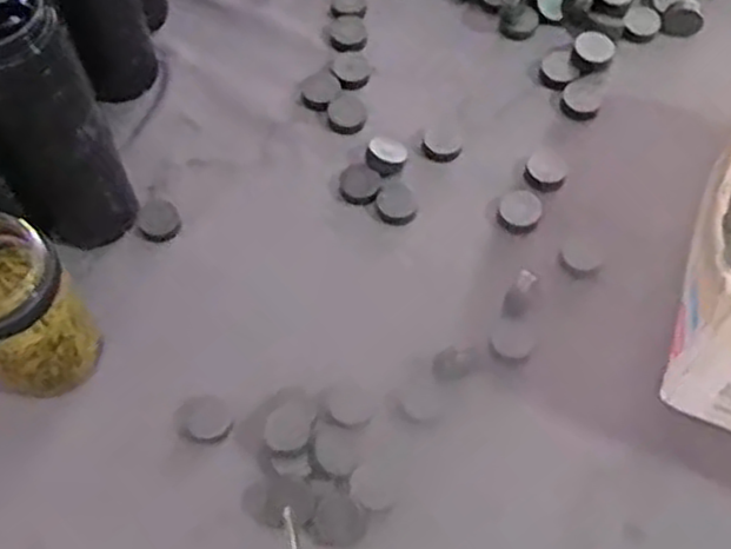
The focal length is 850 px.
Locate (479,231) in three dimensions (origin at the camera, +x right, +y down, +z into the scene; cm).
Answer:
(8.8, -3.3, 66.4)

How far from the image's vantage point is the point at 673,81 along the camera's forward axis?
0.742 metres

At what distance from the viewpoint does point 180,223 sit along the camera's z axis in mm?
664

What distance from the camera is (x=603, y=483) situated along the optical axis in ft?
1.911

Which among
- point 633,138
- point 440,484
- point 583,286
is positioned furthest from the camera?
point 633,138

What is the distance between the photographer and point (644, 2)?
2.460 ft

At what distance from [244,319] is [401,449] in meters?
0.157

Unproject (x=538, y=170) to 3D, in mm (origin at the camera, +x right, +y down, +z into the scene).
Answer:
(137, -83, 686)

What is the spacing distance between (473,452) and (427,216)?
0.191m

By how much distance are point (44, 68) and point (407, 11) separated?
0.371m

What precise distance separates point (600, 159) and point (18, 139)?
445mm

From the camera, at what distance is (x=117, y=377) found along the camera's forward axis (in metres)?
0.621

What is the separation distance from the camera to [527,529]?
563mm

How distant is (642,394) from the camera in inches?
23.92

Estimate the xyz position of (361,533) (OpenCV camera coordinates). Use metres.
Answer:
(-0.002, 0.168, 0.554)

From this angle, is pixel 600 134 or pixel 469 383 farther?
pixel 600 134

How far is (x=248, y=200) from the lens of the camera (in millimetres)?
682

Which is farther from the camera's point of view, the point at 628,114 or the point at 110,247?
the point at 628,114

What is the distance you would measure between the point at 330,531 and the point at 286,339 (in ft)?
0.476

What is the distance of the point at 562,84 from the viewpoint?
727 mm

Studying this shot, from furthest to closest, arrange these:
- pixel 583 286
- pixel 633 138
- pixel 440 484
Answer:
pixel 633 138, pixel 583 286, pixel 440 484

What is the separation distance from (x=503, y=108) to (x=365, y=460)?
1.041 ft
